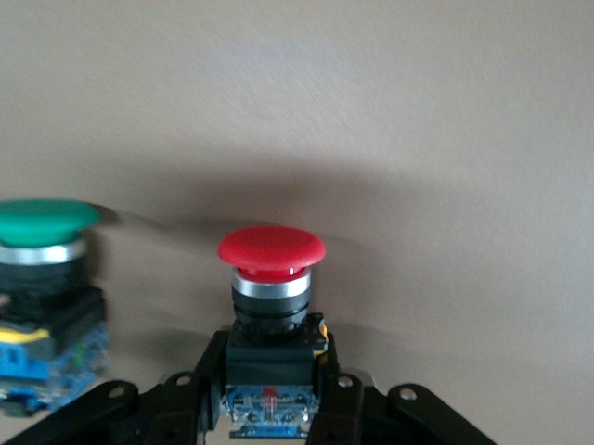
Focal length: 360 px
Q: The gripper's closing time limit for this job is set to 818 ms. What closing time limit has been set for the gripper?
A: 818 ms
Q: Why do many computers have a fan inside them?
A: A fan moves air through the computer to carry heat away from parts such as the processor.
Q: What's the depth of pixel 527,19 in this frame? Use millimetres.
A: 132
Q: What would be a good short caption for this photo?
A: Gripper at a red push button
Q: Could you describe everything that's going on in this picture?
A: Two mushroom-shaped push buttons, one red and one green, stand in front of a plain beige surface, each with a silver ring, a dark body and a clear bluish base. The red one sits between the black jaws of a gripper at the bottom, while the green one is partly cut off at the left edge. The picture is a little blurry, and soft shadows fall on the surface behind them.
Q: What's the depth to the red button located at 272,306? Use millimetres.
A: 124
